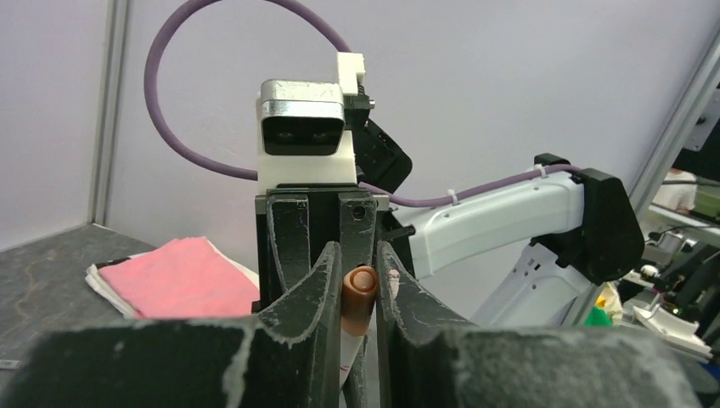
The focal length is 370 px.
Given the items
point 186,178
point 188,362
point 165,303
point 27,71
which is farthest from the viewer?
point 186,178

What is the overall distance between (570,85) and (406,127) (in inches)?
11.05

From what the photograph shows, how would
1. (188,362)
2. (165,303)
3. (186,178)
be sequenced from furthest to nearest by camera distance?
(186,178) > (165,303) > (188,362)

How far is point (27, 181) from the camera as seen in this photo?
66.0 cm

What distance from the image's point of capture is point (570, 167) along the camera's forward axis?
369 mm

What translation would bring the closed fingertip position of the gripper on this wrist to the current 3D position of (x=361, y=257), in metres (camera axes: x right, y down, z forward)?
(0.000, 0.009, 0.046)

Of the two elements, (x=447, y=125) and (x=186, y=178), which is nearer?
(x=447, y=125)

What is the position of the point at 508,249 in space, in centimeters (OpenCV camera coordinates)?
(27.3, 8.5, 70.2)

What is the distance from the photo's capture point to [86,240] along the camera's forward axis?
67.4cm

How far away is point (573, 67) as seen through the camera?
60.1 cm

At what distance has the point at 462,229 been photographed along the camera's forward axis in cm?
33.2

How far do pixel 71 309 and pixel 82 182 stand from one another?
369mm

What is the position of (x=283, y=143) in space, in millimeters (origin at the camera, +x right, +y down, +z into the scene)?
(-44, -33, 196)

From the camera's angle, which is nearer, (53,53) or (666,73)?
(666,73)

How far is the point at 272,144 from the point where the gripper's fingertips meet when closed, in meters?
0.084

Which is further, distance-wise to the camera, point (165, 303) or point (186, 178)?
point (186, 178)

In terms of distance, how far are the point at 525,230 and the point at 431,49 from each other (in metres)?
0.408

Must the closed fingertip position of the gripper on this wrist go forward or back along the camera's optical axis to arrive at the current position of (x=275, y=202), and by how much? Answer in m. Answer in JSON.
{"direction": "forward", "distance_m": 0.042}

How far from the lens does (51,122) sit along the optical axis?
66.4 centimetres

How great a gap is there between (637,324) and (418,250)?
124.3cm

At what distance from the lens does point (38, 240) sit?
24.71 inches

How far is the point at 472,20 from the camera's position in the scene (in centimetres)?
61.0

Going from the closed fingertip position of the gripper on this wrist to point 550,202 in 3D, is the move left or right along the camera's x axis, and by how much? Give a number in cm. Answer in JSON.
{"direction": "right", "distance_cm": 17.7}

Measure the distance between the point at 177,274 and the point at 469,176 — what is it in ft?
1.767

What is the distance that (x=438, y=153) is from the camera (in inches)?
26.55

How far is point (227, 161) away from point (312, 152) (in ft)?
1.995

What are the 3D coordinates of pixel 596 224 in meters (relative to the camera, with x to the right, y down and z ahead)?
(0.222, 0.019, 0.350)
